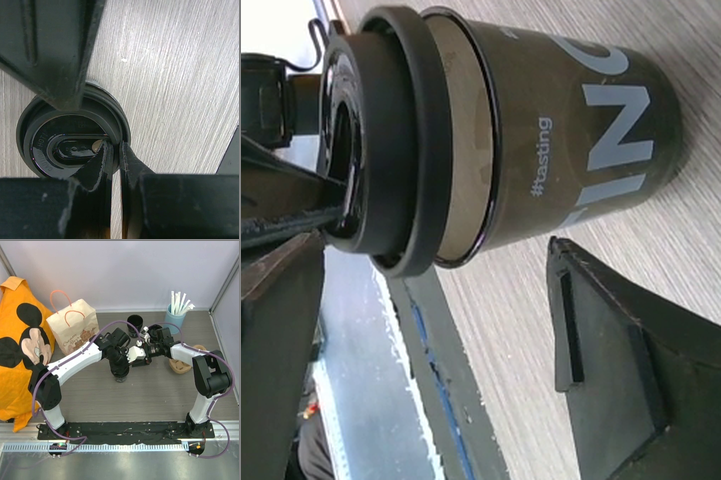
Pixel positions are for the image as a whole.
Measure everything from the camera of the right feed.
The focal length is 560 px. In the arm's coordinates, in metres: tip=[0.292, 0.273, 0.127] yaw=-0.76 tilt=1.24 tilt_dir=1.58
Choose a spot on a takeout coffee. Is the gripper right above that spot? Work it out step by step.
Takeout coffee: pixel (553, 145)
Going straight down, the gripper lands at: (718, 214)
Offset right in the picture: about -0.006 m
Offset up in the picture: about 0.026 m
Picture right, in the arm's axes = (cos(yaw), sin(yaw)) = (cos(-0.76), sin(-0.76)) = (0.725, -0.689)
Picture up, in the arm's axes = (-sin(yaw), cos(yaw)) = (0.689, 0.725)
Move = offset right * picture right + offset up * picture up = -0.006 * (0.725, -0.689) + 0.026 * (0.689, 0.725) = (0.014, 0.023) m
New position = tip + move = (0.292, 0.273) + (0.014, 0.023) = (0.306, 0.296) m
Distance to move = sqrt(0.014^2 + 0.023^2) = 0.027 m
Lined up (within 0.02 m)? 0.027 >= 0.02, so no
